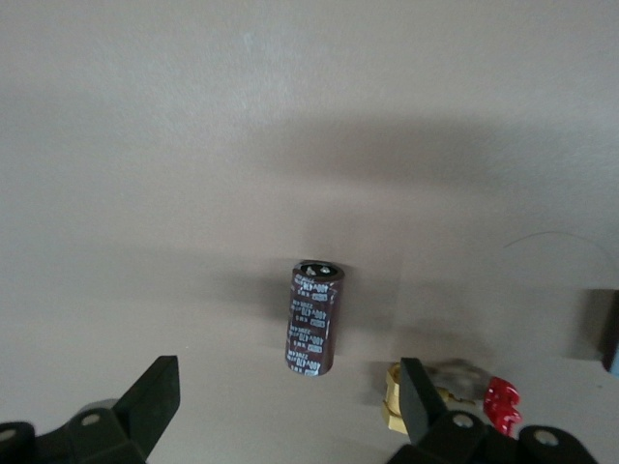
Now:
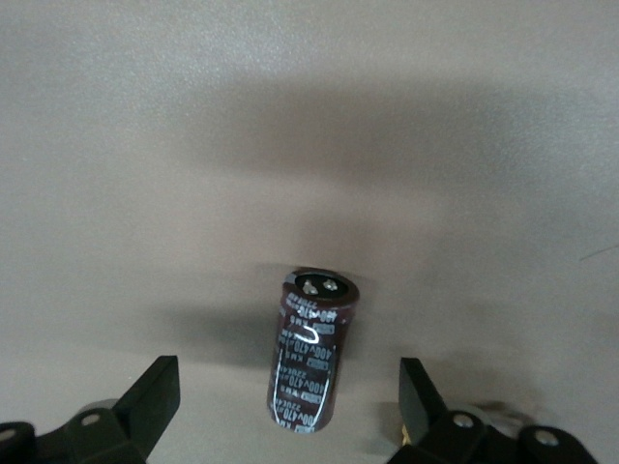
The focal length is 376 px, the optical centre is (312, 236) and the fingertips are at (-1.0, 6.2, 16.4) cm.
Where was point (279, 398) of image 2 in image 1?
[292, 351]
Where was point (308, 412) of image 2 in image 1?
[313, 359]
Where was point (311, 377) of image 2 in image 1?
[314, 333]
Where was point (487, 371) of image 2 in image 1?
[448, 335]
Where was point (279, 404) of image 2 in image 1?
[292, 355]
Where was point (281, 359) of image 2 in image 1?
[293, 321]
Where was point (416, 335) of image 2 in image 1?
[391, 308]
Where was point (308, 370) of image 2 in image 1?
[311, 328]
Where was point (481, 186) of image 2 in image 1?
[443, 191]
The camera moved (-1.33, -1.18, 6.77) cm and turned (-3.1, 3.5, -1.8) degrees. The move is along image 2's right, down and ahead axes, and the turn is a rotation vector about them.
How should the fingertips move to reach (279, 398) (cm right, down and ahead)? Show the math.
Same point in image 1: (292, 351)
Lens distortion: small
Corrected for the turn = (292, 351) rotated by (3.1, -3.5, 1.8) degrees = (266, 329)
Disparity in y = 329 − 398 = -69 px
Pixels from centre = 329 − 236 = 93 px
Depth = (focal length × move down − pixels from centre × move ahead) / disparity = (376 × (-1.18) − 93 × 6.77) / (-69) = (-443.68 − 629.61) / (-69) = -1073.29 / (-69) = 15.6 cm
Right of the camera = (x − centre x) × depth / focal length = (279 − 312) × 15.6 / 376 = -1.4 cm
Down from the camera = (y − centre y) × depth / focal length = (398 − 236) × 15.6 / 376 = 6.7 cm
Offset = (right, down, depth) − fingertips = (-1.4, 6.7, 15.6) − (-1.0, 6.2, 16.4) = (-0.4, 0.5, -0.8) cm
Would closing now pinch that exact spot? yes
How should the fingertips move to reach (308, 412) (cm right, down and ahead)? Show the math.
Same point in image 1: (313, 359)
Lens distortion: small
Corrected for the turn = (313, 359) rotated by (3.1, -3.5, 1.8) degrees = (287, 337)
Disparity in y = 337 − 412 = -75 px
Pixels from centre = 337 − 236 = 101 px
Depth = (focal length × move down − pixels from centre × move ahead) / disparity = (376 × (-1.18) − 101 × 6.77) / (-75) = (-443.68 − 683.77) / (-75) = -1127.45 / (-75) = 15.0 cm
Right of the camera = (x − centre x) × depth / focal length = (308 − 312) × 15.0 / 376 = -0.2 cm
Down from the camera = (y − centre y) × depth / focal length = (412 − 236) × 15.0 / 376 = 7.0 cm
Offset = (right, down, depth) − fingertips = (-0.2, 7.0, 15.0) − (-1.0, 6.2, 16.4) = (0.8, 0.8, -1.4) cm
Would closing now pinch that exact spot? yes
